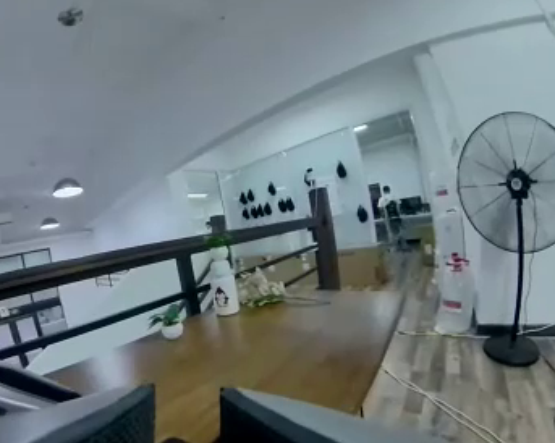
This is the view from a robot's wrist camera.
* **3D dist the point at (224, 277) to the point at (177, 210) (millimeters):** 3007
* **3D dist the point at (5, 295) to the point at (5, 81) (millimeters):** 3107
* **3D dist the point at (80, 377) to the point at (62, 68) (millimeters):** 3322
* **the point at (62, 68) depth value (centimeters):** 194.8
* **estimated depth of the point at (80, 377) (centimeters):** 35.6
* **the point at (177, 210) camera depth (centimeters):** 345.4
